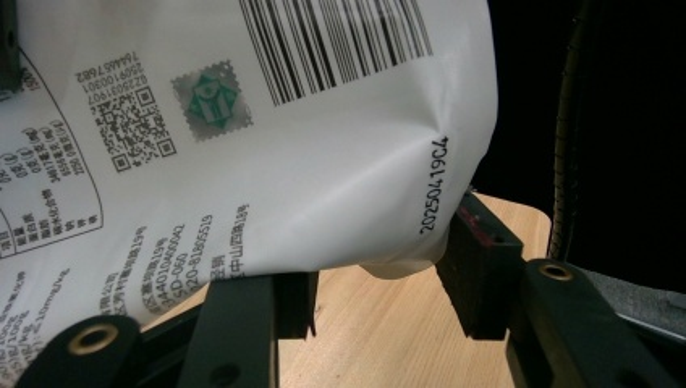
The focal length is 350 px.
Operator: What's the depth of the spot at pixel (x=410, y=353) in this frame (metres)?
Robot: Somewhere near 0.220 metres.
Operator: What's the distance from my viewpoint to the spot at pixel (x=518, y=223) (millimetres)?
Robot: Approximately 341 millimetres.
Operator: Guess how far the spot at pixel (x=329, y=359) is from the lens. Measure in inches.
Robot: Looks like 8.5 inches.
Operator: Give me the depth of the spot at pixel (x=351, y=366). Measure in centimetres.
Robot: I'd say 21.2 centimetres.
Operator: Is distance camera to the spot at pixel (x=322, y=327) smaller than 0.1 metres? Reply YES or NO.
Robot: NO.
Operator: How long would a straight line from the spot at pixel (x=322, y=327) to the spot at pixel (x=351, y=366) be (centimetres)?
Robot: Just about 3.4 centimetres.
